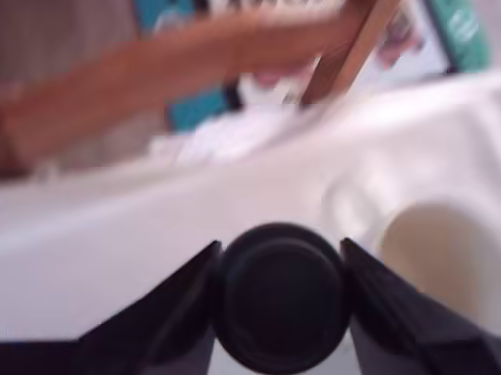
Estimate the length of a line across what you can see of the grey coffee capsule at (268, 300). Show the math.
Actual size: about 3.3 cm
Opposite edges: (212, 310), (344, 288)
Apparent size = sqrt((344 - 212)^2 + (310 - 288)^2) = 134 px
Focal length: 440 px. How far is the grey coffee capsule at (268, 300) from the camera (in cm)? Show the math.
Depth = focal length * actual size / apparent size = 440 * 3.3 / 134 = 10.8 cm
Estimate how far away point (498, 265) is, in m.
0.271
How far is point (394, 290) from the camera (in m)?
0.097
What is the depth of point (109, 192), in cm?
23.2
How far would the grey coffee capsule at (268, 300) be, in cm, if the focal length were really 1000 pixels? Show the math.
Depth = focal length * actual size / apparent size = 1000 * 3.3 / 134 = 24.6 cm
